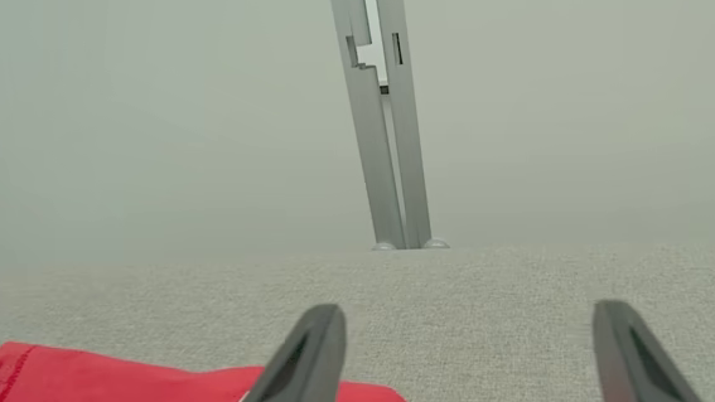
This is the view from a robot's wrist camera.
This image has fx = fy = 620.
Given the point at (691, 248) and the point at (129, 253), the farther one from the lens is the point at (129, 253).
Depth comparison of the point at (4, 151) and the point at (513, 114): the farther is the point at (4, 151).
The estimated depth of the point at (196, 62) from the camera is 82.8 centimetres.
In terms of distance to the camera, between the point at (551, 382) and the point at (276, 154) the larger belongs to the point at (276, 154).
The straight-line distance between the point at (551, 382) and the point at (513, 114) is 49.1 centimetres.
